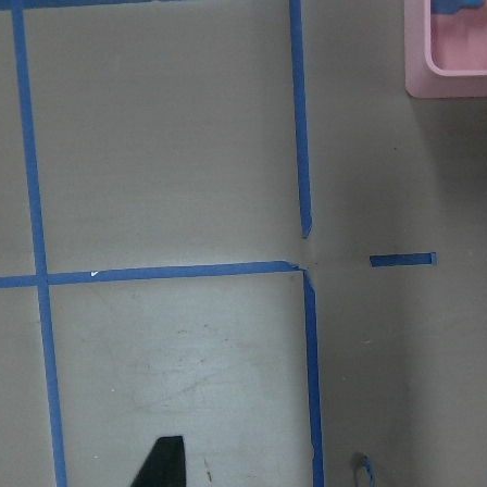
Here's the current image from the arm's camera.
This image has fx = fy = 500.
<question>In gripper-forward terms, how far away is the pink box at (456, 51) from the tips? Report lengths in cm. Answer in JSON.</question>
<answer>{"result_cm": 30.7}</answer>
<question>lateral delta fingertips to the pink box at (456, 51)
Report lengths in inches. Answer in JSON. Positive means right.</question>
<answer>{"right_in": 4.7}</answer>
